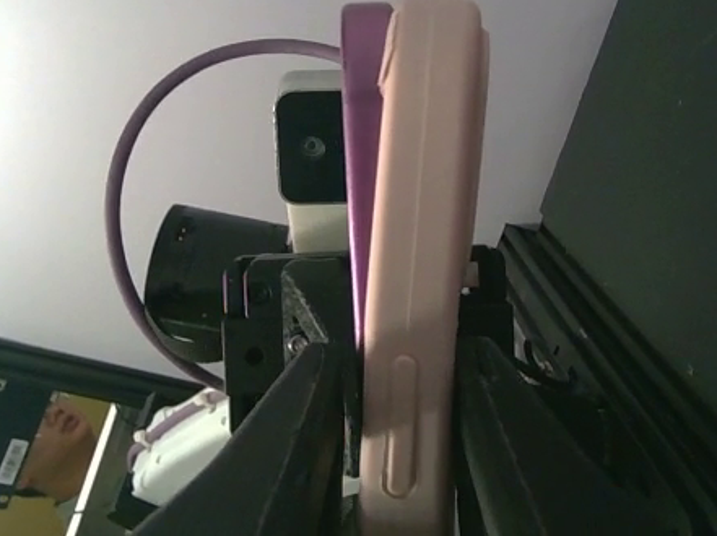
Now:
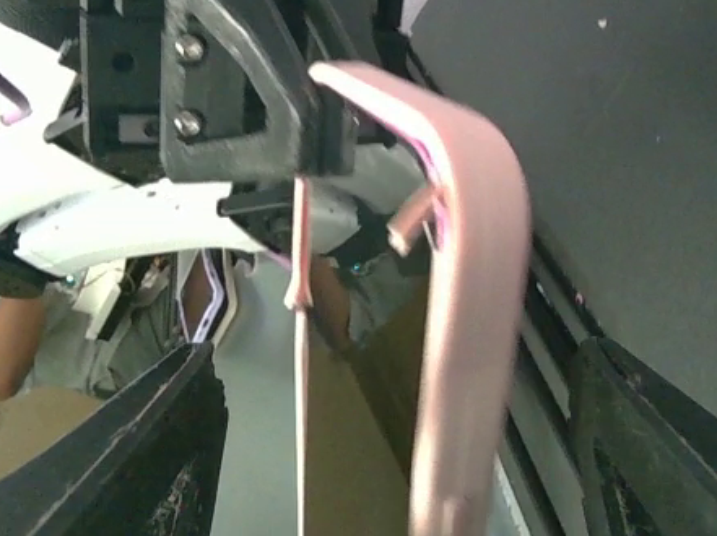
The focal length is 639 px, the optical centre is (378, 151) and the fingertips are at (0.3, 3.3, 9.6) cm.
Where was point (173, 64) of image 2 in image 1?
[287, 358]
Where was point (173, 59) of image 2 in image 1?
[287, 354]
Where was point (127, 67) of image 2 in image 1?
[258, 360]
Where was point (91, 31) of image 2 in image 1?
[228, 332]
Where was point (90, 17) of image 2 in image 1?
[228, 321]
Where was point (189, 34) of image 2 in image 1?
[297, 334]
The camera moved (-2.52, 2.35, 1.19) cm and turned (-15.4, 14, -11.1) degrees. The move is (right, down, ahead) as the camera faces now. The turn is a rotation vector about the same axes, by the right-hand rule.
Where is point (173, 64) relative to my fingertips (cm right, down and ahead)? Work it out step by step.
Same point in image 1: (287, 358)
Lens distortion: small
With the camera's turn undone = (287, 358) rotated by (15.4, -14, 11.1) degrees = (103, 151)
Disparity in y = 151 - 64 = 87 px
Pixels from centre = 151 - 151 = 0 px
Depth = (focal length * move down - pixels from centre * move ahead) / disparity = (639 * 2.35 - 0 * 1.19) / 87 = (1501.65 - 0) / 87 = 1501.65 / 87 = 17.3 cm
Right of the camera = (x - centre x) * depth / focal length = (173 - 378) * 17.3 / 639 = -5.6 cm
Down from the camera = (y - centre y) * depth / focal length = (64 - 151) * 17.3 / 639 = -2.4 cm
From the fingertips = (right, down, depth) - fingertips = (-5.6, -2.4, 17.3) - (0.3, 3.3, 9.6) = (-5.9, -5.7, 7.7) cm
Between the fingers? no
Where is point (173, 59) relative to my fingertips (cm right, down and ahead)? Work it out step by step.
Same point in image 1: (287, 354)
Lens distortion: small
With the camera's turn undone = (287, 354) rotated by (15.4, -14, 11.1) degrees = (104, 147)
Disparity in y = 147 - 59 = 88 px
Pixels from centre = 147 - 151 = -4 px
Depth = (focal length * move down - pixels from centre * move ahead) / disparity = (639 * 2.35 - (-4) * 1.19) / 88 = (1501.65 - (-4.76)) / 88 = 1506.41 / 88 = 17.1 cm
Right of the camera = (x - centre x) * depth / focal length = (173 - 378) * 17.1 / 639 = -5.5 cm
Down from the camera = (y - centre y) * depth / focal length = (59 - 151) * 17.1 / 639 = -2.5 cm
From the fingertips = (right, down, depth) - fingertips = (-5.5, -2.5, 17.1) - (0.3, 3.3, 9.6) = (-5.8, -5.8, 7.5) cm
Between the fingers? no
